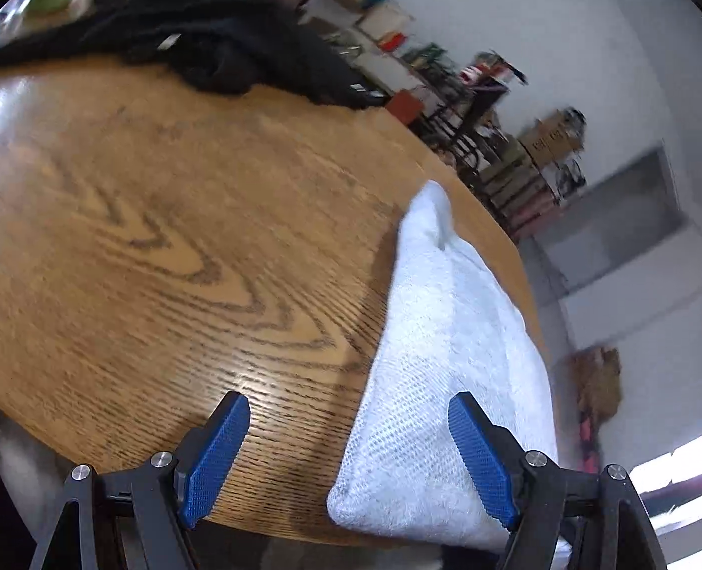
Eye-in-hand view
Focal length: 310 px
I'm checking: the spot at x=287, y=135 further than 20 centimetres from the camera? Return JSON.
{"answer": true}
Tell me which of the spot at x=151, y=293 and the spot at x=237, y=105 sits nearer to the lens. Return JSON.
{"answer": "spot at x=151, y=293"}
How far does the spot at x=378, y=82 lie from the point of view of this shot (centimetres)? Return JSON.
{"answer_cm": 206.9}
